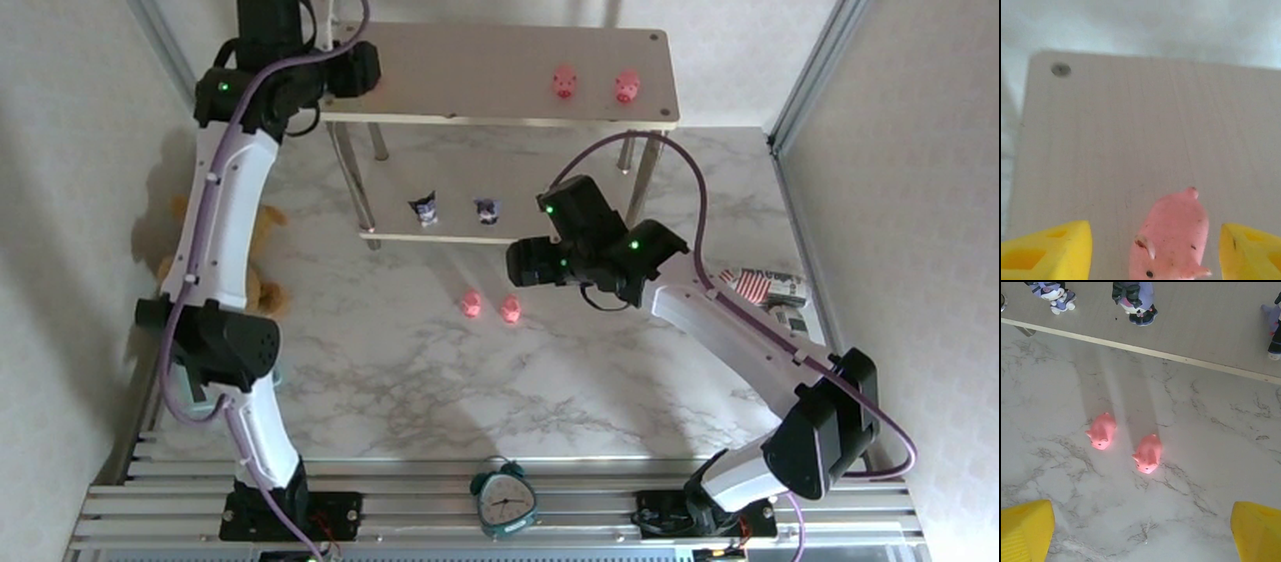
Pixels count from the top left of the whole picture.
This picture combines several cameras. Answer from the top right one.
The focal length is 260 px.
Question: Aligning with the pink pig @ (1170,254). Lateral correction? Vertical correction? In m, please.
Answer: 0.005 m to the right / 0.013 m down

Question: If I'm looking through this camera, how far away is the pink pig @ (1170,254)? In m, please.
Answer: 0.104 m

